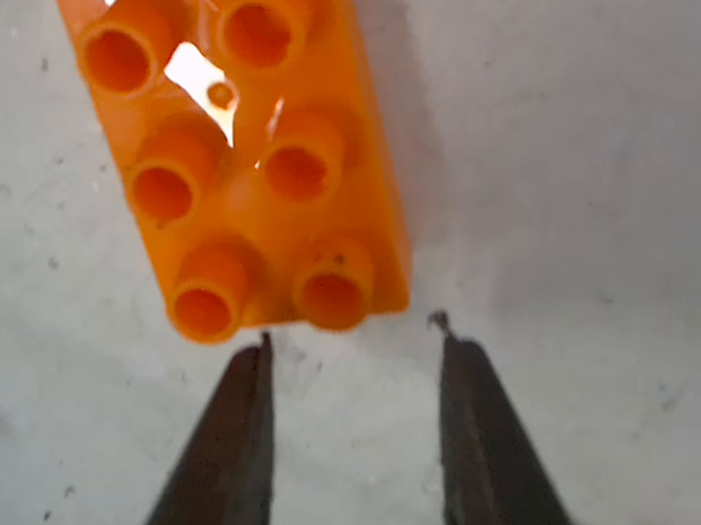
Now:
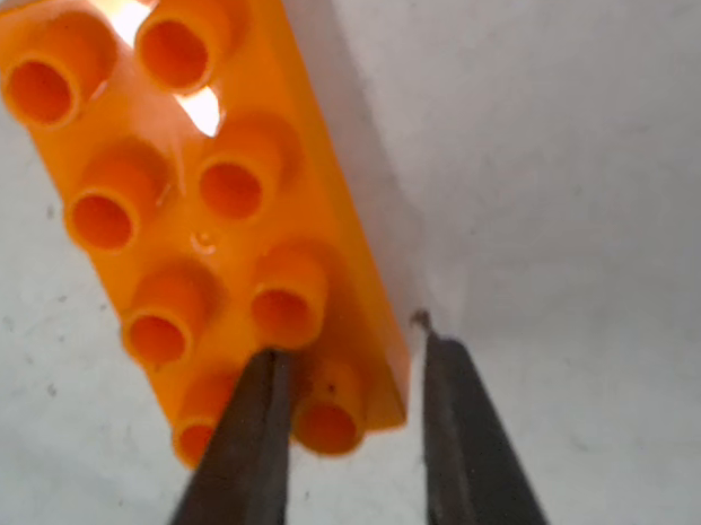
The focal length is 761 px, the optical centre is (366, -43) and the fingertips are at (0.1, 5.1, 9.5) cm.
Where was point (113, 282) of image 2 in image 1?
[118, 136]
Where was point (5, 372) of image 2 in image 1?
[3, 244]
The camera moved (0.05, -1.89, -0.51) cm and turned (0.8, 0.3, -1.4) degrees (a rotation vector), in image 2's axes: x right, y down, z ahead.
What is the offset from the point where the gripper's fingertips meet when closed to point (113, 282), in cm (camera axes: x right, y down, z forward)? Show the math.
Same point in image 1: (118, 136)
Lens distortion: small
Without the rotation = (118, 136) rotated by (-0.8, -0.3, 1.4) degrees = (108, 141)
Shift in y = 141 - 282 = -141 px
Pixels from centre = 141 - (-43) = 184 px
Depth = (focal length · move down - pixels from centre · move ahead) / shift = (761 · (-1.89) - 184 · (-0.51)) / (-141) = (-1438.29 - (-93.84)) / (-141) = -1344.45 / (-141) = 9.5 cm
Right of the camera ≈ -3.2 cm
Down from the camera ≈ 3.8 cm
From the fingertips = (right, down, depth) - fingertips = (-3.2, 3.8, 9.5) - (0.1, 5.1, 9.5) = (-3.3, -1.3, 0.0) cm
Between the fingers? maybe
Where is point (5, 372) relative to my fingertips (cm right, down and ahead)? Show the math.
Same point in image 1: (3, 244)
Lens distortion: small
Without the rotation = (3, 244) rotated by (-0.8, -0.3, 1.4) degrees = (-11, 248)
Shift in y = 248 - 372 = -124 px
Pixels from centre = 248 - (-43) = 291 px
Depth = (focal length · move down - pixels from centre · move ahead) / shift = (761 · (-1.89) - 291 · (-0.51)) / (-124) = (-1438.29 - (-148.41)) / (-124) = -1289.88 / (-124) = 10.4 cm
Right of the camera ≈ -4.9 cm
Down from the camera ≈ 5.3 cm
From the fingertips = (right, down, depth) - fingertips = (-4.9, 5.3, 10.4) - (0.1, 5.1, 9.5) = (-5.0, 0.2, 0.9) cm
Between the fingers? no
